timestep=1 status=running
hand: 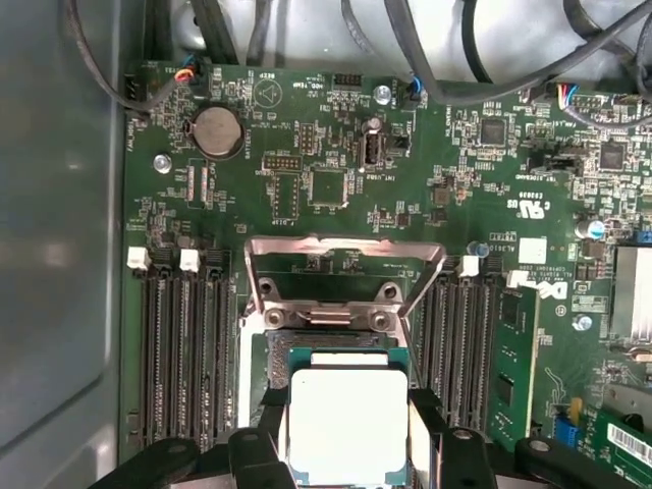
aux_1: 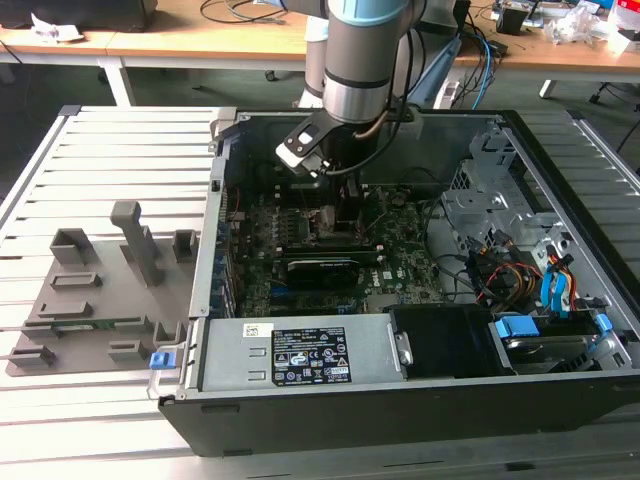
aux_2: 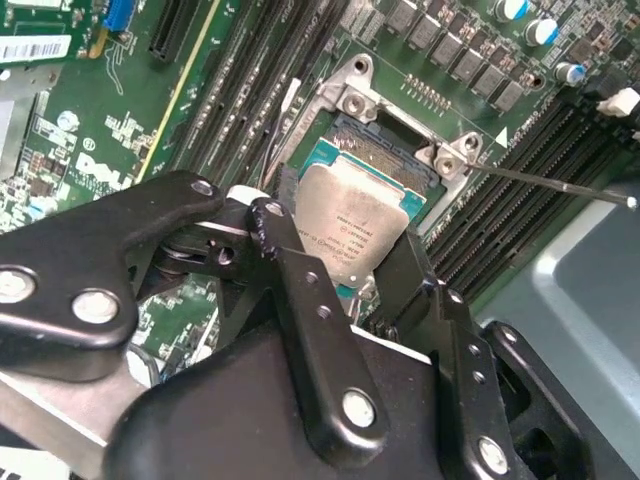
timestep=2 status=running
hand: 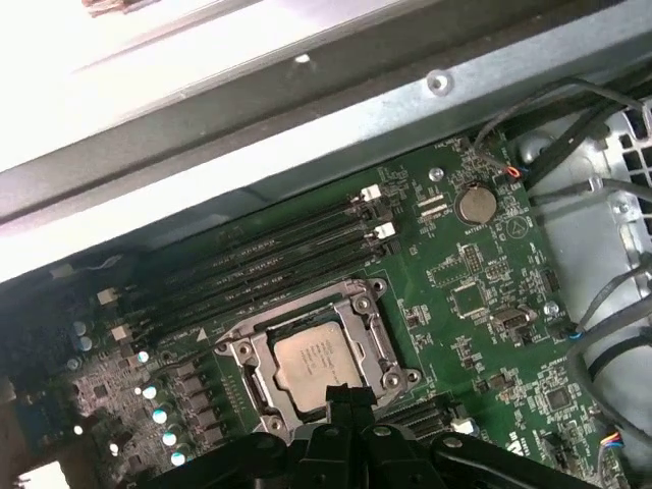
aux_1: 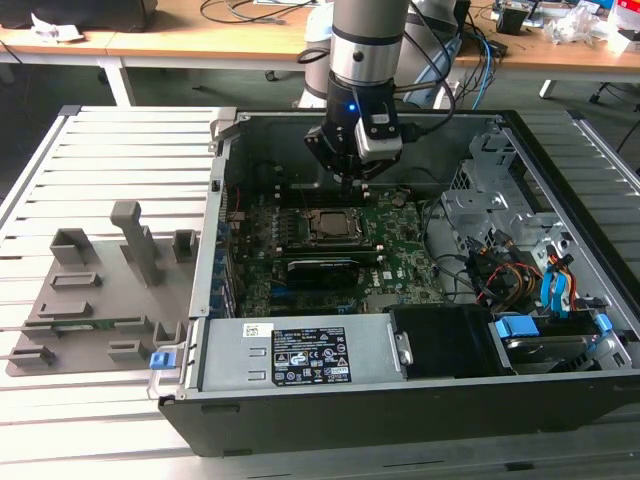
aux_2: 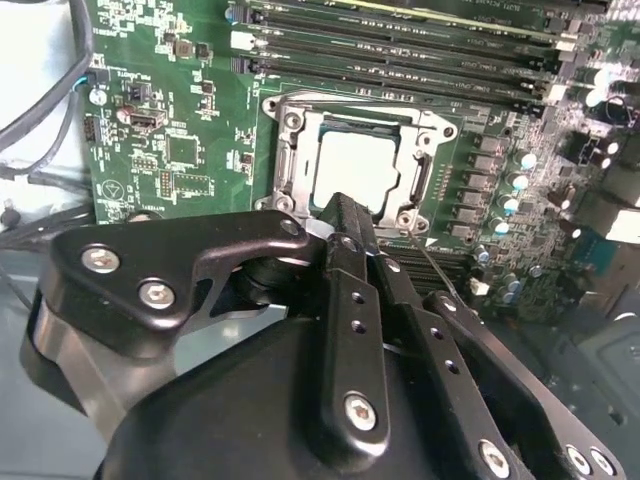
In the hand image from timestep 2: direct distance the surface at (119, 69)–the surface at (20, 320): 160mm
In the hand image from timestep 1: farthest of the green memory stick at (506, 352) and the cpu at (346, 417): the green memory stick
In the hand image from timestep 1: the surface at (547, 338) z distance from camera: 192mm
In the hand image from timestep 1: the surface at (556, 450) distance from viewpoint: 100mm
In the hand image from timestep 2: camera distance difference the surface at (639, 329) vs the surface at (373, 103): 170mm
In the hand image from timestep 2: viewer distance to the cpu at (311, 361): 224mm
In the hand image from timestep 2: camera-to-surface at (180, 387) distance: 231mm
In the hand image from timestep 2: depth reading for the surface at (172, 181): 76mm
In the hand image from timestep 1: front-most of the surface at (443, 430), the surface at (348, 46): the surface at (443, 430)
